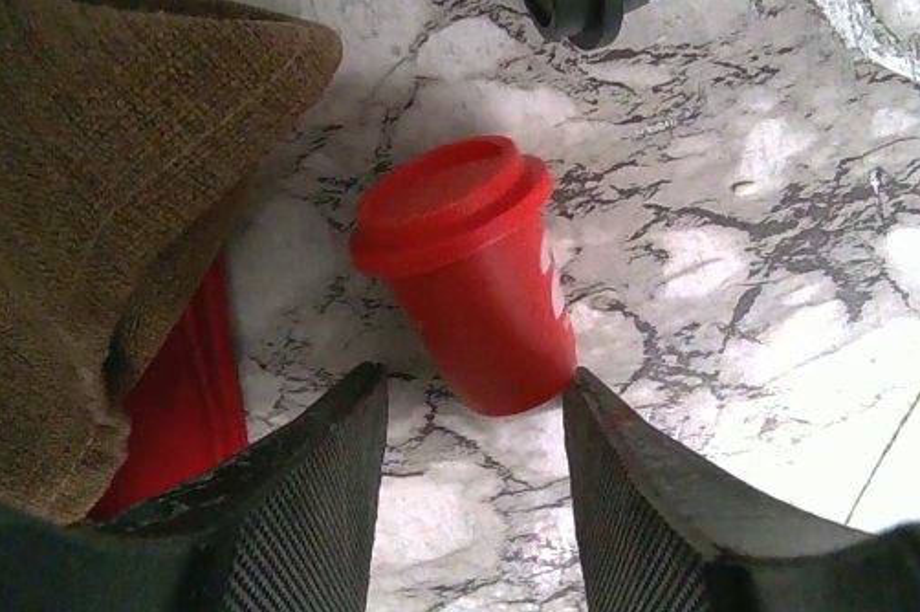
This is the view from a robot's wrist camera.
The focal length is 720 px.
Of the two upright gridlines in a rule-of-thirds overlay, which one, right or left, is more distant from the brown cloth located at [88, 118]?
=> right
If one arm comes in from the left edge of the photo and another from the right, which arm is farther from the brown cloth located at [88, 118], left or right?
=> right
